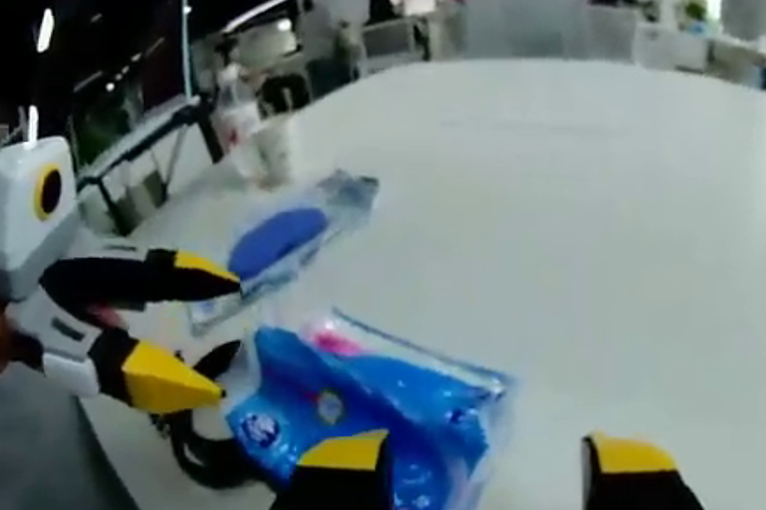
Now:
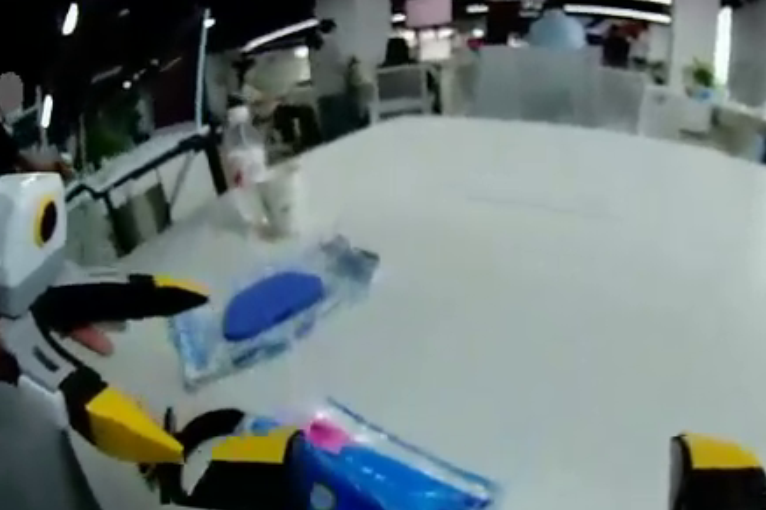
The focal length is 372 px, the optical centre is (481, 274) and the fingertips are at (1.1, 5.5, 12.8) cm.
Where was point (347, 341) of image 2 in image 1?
[351, 262]
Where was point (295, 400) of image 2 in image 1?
[301, 318]
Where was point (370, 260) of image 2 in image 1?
[370, 185]
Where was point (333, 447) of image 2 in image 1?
[342, 356]
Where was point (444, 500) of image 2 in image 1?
[458, 398]
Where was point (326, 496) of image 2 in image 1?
[336, 404]
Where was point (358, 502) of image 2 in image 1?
[369, 405]
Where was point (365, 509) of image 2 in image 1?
[376, 411]
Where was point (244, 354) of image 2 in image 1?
[249, 291]
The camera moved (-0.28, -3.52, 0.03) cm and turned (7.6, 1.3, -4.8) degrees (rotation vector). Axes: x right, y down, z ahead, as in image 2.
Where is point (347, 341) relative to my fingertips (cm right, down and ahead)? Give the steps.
In image 1: (351, 262)
Lens distortion: too large to triangulate
Depth ≈ 28.6 cm
Right of the camera ≈ -10.9 cm
Down from the camera ≈ 5.5 cm
Offset = (right, down, depth) - fingertips = (-10.9, 5.5, 28.6) - (1.1, 5.5, 12.8) = (-12.0, 0.0, 15.8) cm
Would the fingertips close on that exact spot? no
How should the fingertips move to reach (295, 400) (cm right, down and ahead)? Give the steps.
In image 1: (301, 318)
Lens distortion: too large to triangulate
Depth ≈ 23.4 cm
Right of the camera ≈ -13.5 cm
Down from the camera ≈ 9.1 cm
Offset = (right, down, depth) - fingertips = (-13.5, 9.1, 23.4) - (1.1, 5.5, 12.8) = (-14.6, 3.6, 10.6) cm
Would the fingertips close on that exact spot? no
